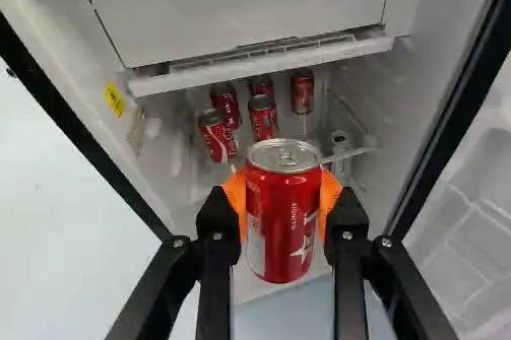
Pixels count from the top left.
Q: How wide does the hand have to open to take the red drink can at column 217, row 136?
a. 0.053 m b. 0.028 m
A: a
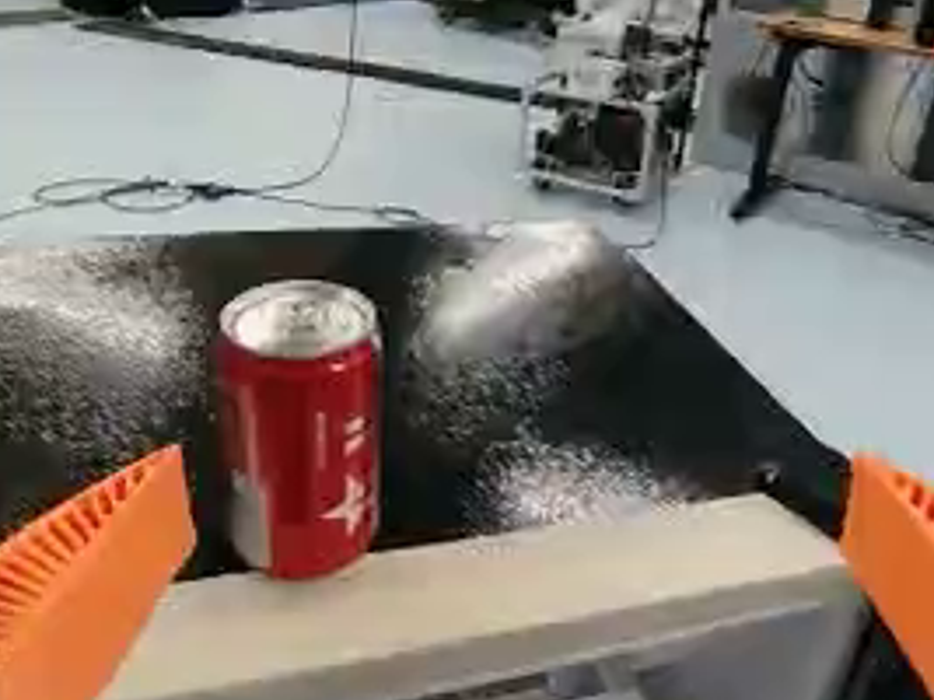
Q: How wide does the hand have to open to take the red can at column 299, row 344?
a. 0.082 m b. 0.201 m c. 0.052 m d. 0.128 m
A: c
